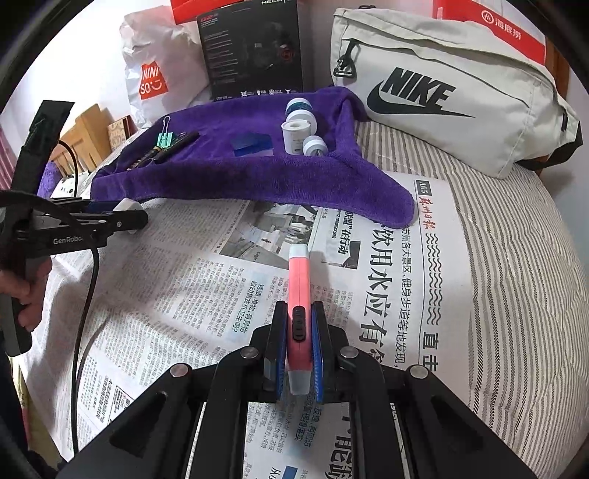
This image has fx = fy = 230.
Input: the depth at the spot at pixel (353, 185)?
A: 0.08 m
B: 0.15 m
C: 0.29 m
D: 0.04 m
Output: B: 0.15 m
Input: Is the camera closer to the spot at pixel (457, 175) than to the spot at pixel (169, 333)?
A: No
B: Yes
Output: A: No
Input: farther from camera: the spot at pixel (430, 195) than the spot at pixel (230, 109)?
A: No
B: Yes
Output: A: No
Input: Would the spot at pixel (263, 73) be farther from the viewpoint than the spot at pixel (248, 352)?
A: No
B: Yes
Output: B: Yes
